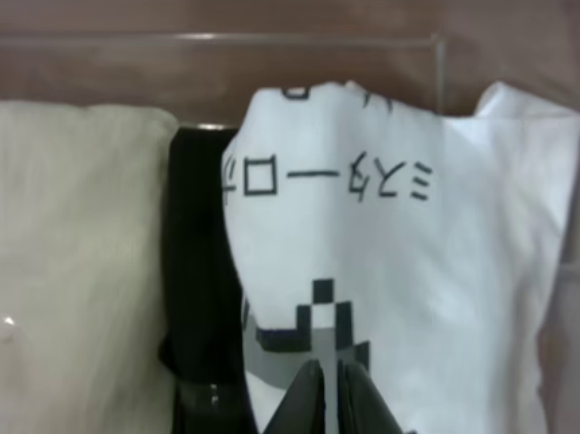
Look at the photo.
[request] Which is at a greater distance from the camera, the spot at (84,386) or the spot at (385,364)?
[reply] The spot at (84,386)
[request] Need the camera-distance difference: the spot at (499,179) minus the spot at (304,249).
[reply] Approx. 1.3 in
[request] Does the spot at (404,144) appear deeper in the image than the spot at (237,38)?
[reply] No
[request] Need depth of the spot at (419,269) from the camera.
[reply] Approx. 6.2 in
[request] distance the spot at (385,364) and the spot at (404,144)
[reply] Approx. 3.1 in
